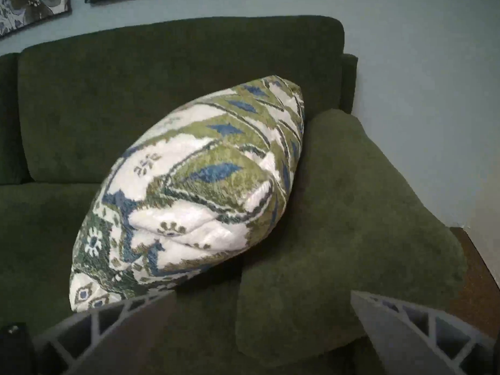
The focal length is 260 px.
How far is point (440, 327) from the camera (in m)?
0.07
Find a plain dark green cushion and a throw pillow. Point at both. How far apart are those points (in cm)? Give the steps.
Plain dark green cushion: at (355, 228), depth ≈ 28.3 cm
Throw pillow: at (201, 187), depth ≈ 23.7 cm
Difference in the image plane ≈ 16.1 cm
Depth difference = 28.3 − 23.7 = 4.6 cm
Distance = √(difference in the image plane² + depth difference²) = √(16.1² + 4.6²) = 16.7 cm
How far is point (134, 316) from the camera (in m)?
0.08
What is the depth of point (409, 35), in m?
0.83
